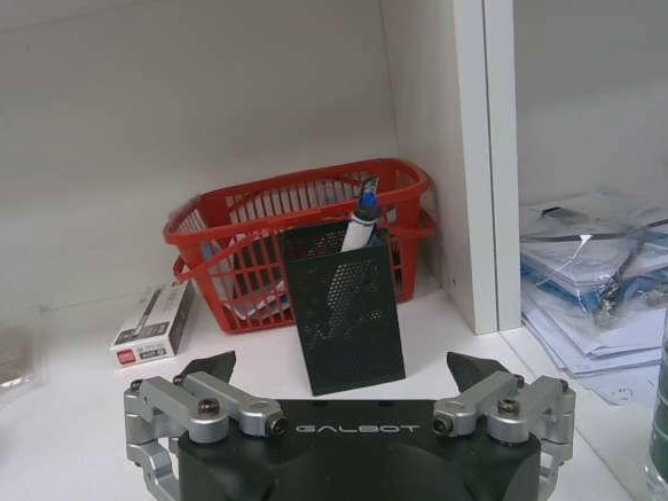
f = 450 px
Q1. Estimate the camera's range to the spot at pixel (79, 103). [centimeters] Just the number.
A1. 50.2

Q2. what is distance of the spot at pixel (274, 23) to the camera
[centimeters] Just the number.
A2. 49.1

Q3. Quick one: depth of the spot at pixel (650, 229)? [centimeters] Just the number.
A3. 43.3

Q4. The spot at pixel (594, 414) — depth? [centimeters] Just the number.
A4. 27.5

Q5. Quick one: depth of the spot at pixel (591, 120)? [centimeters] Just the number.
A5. 55.7

